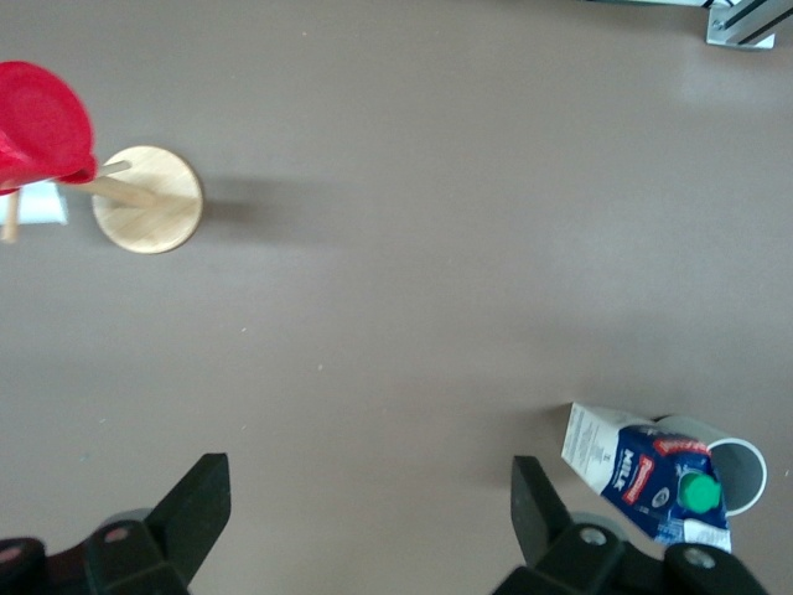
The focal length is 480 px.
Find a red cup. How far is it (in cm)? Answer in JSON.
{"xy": [45, 123], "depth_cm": 28.9}
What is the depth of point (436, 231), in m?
0.58
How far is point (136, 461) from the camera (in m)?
0.59
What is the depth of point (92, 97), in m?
0.56
